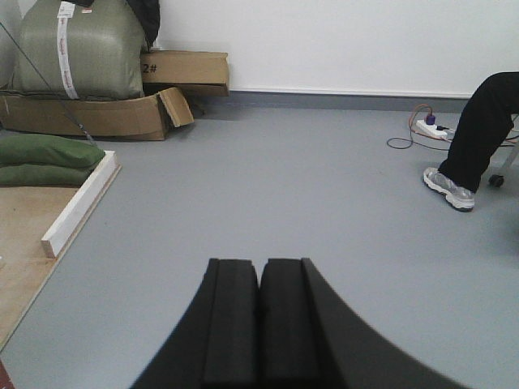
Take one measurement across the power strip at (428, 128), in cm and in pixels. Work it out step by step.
True size: about 19.0 cm
Edges: (416, 124), (446, 136)
Size in pixels = sqrt((446 - 416)^2 + (136 - 124)^2) = 32 px
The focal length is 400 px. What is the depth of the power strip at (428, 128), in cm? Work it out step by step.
Distance from the camera = focal length * true size / size in pixels = 400 * 19.0 / 32 = 237.5 cm
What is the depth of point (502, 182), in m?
1.924
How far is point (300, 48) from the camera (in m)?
2.511
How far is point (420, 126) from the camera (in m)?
2.460
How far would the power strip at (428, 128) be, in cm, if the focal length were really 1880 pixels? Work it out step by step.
Distance from the camera = focal length * true size / size in pixels = 1880 * 19.0 / 32 = 1116.2 cm
